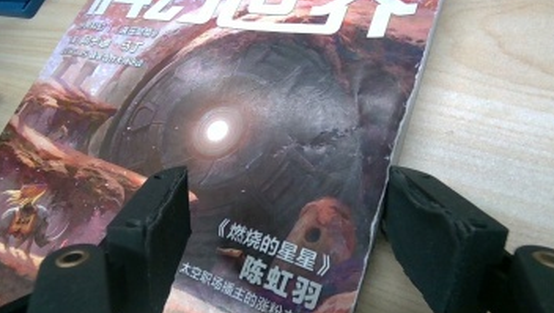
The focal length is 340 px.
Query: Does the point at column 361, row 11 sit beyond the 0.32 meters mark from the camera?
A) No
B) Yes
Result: A)
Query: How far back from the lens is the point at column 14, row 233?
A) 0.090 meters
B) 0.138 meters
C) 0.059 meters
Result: B)
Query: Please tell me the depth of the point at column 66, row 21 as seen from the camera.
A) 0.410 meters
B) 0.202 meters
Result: B)
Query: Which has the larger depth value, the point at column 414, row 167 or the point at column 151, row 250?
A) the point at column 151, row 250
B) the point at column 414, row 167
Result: B)
